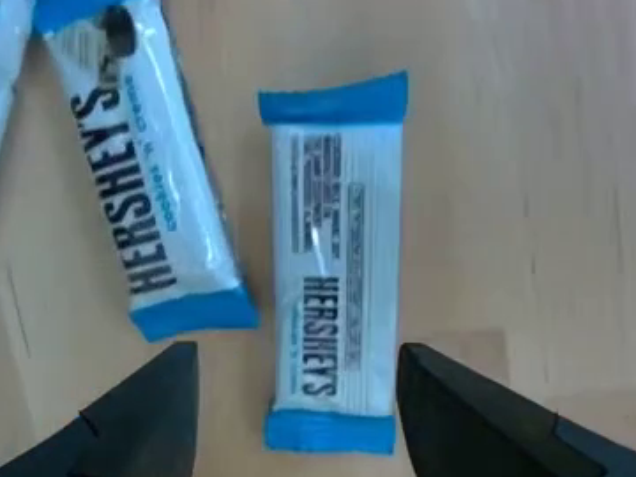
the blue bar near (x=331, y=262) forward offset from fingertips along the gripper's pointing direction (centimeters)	3
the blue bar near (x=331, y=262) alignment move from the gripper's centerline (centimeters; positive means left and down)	[-1, -1]
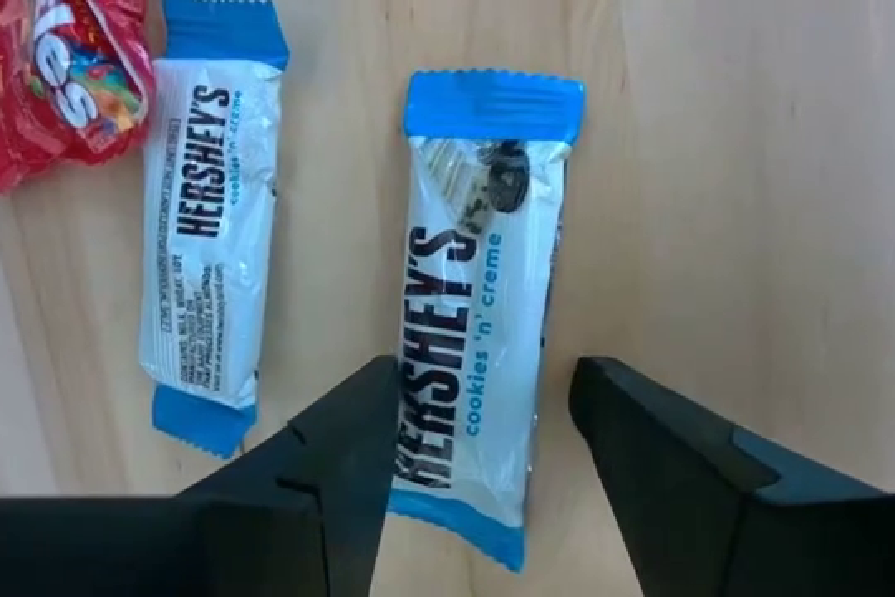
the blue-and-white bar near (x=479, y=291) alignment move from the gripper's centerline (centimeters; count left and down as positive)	[1, -2]
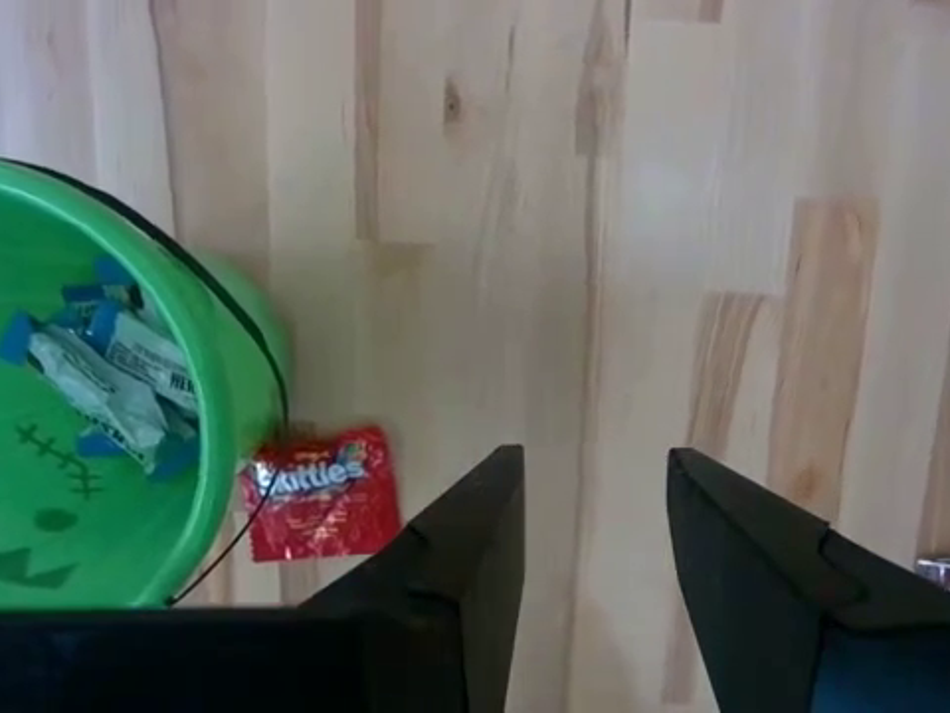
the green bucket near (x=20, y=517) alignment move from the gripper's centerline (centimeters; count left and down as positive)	[23, 10]
